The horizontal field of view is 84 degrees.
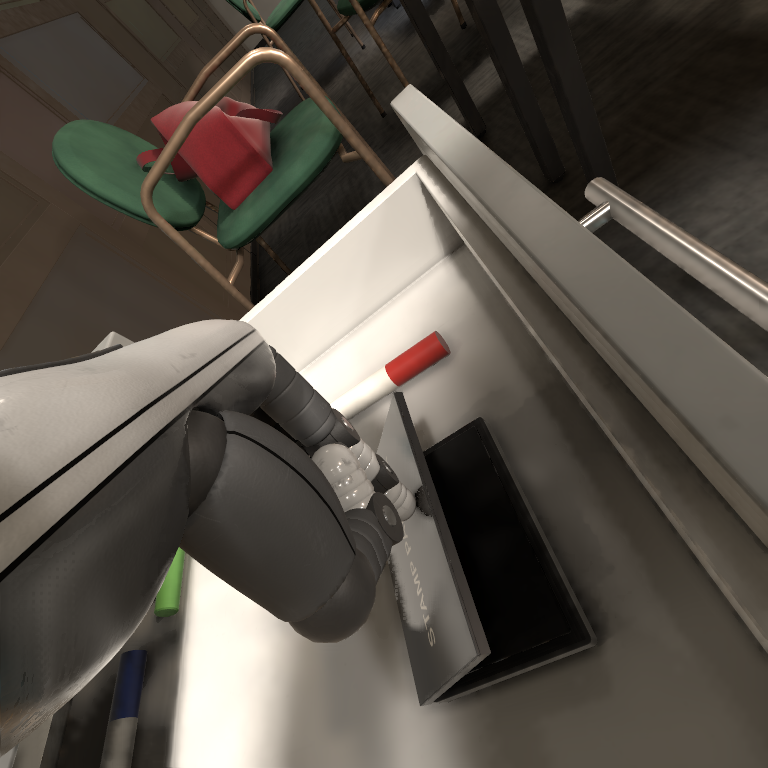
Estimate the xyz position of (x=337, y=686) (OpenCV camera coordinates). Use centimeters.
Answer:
(-2.4, 15.5, 21.8)

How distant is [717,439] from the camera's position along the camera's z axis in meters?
0.087

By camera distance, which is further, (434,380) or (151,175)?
(151,175)

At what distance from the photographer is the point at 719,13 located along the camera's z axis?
3.343 ft

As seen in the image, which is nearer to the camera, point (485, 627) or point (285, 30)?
point (485, 627)

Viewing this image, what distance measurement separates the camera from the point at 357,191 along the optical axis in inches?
71.09

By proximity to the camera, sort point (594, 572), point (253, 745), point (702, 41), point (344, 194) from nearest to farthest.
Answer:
point (594, 572)
point (253, 745)
point (702, 41)
point (344, 194)

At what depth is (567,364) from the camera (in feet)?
0.483

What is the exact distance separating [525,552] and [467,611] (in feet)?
0.183

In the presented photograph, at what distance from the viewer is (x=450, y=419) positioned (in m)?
0.255

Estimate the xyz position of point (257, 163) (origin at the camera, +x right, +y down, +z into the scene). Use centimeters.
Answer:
(-29.7, -51.7, 100.1)

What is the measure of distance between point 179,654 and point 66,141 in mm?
1079

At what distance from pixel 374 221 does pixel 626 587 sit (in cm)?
25.5

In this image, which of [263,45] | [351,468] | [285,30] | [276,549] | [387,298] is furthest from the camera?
[263,45]

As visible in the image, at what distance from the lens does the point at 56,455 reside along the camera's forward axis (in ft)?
0.184

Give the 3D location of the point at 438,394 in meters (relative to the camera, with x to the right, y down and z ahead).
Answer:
(0.034, 0.007, 0.270)

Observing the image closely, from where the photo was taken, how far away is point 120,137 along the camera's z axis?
1079mm

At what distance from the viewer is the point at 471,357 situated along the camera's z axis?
267 mm

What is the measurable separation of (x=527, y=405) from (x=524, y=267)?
7.9 centimetres

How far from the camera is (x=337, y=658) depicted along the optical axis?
0.226 metres

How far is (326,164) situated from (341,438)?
0.964 meters

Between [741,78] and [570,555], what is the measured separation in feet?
3.969

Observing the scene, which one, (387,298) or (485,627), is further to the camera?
(387,298)
